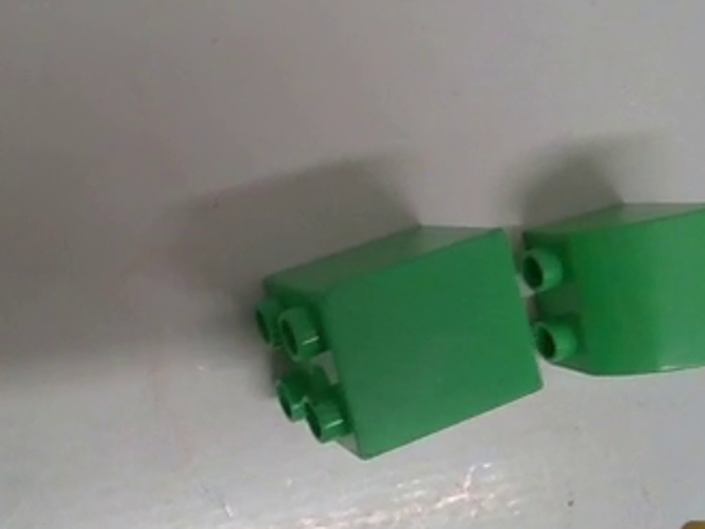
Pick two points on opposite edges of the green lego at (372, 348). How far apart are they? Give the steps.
Actual size ≈ 4.8 cm
Opposite edges: (279, 380), (519, 298)
Apparent size = √((519 − 279)² + (380 − 298)²) = 254 px
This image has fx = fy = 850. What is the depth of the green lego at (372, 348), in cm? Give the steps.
Depth = focal length × actual size / apparent size = 850 × 4.8 / 254 = 16.1 cm
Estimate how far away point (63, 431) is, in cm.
16.5
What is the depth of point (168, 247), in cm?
16.8
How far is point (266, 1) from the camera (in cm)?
17.1
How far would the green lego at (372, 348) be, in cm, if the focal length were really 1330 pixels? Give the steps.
Depth = focal length × actual size / apparent size = 1330 × 4.8 / 254 = 25.1 cm
